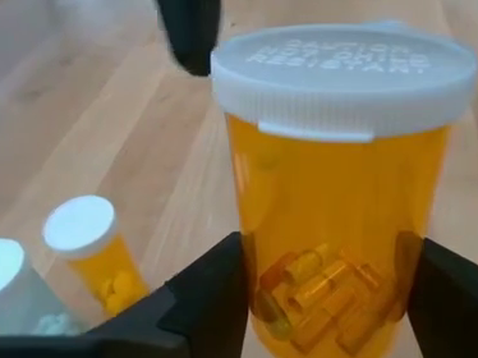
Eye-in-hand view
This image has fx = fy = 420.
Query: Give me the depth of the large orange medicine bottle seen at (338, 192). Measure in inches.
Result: 2.6 inches or so.
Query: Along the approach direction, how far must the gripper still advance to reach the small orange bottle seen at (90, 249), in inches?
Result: 1.4 inches in the pointing direction.
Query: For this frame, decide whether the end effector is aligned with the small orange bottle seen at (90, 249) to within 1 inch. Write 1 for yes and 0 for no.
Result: 0
